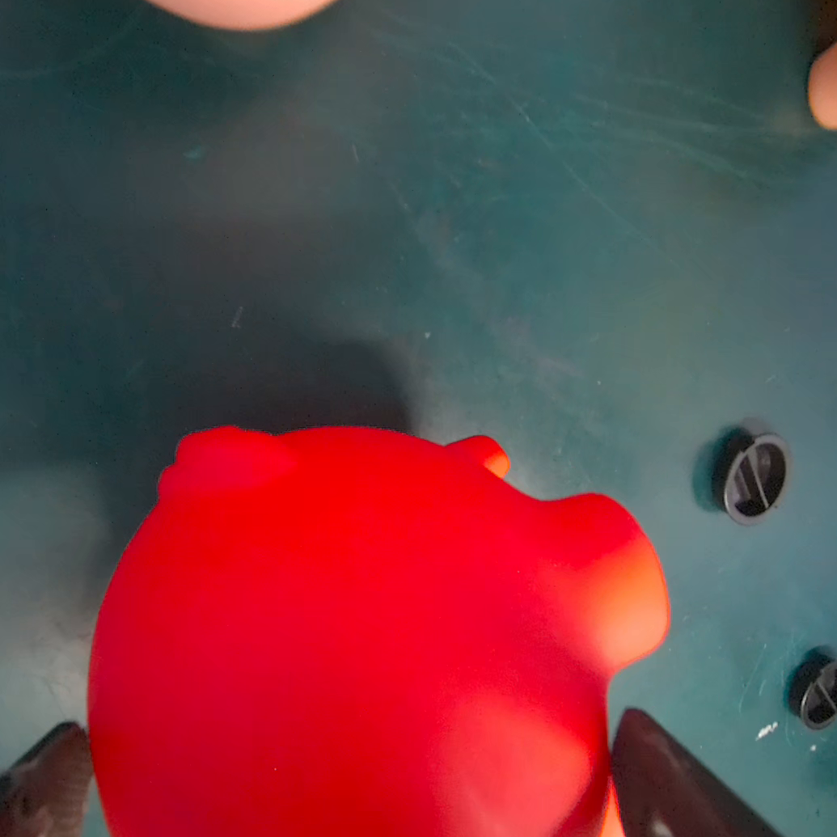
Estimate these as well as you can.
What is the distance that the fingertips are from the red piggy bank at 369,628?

Approximately 1.9 centimetres.

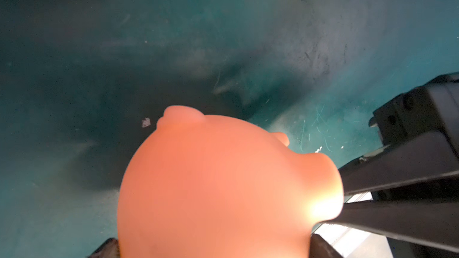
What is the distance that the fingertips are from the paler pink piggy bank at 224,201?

Approximately 2.9 centimetres.

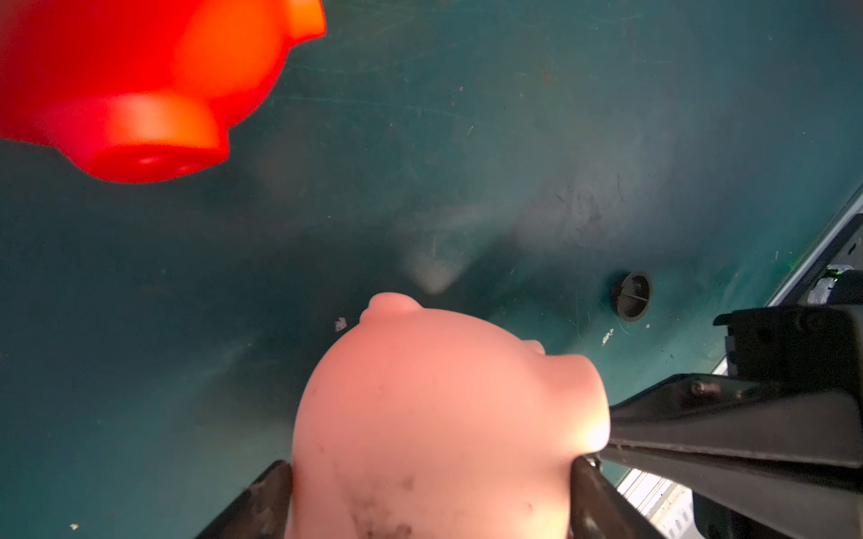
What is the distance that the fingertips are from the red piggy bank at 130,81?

Approximately 10.9 centimetres.

